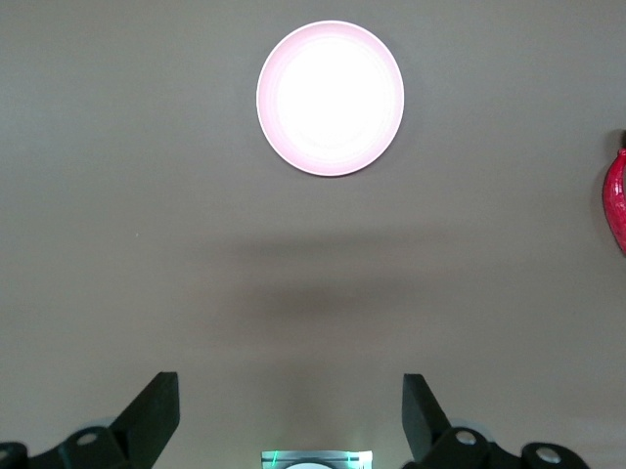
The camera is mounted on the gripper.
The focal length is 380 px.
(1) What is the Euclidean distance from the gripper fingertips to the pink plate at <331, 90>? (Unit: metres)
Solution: 0.44m
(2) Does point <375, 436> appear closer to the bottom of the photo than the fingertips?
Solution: yes
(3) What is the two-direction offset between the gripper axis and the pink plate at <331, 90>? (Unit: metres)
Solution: 0.03m right, 0.23m up
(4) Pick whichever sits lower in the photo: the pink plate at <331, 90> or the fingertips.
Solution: the fingertips
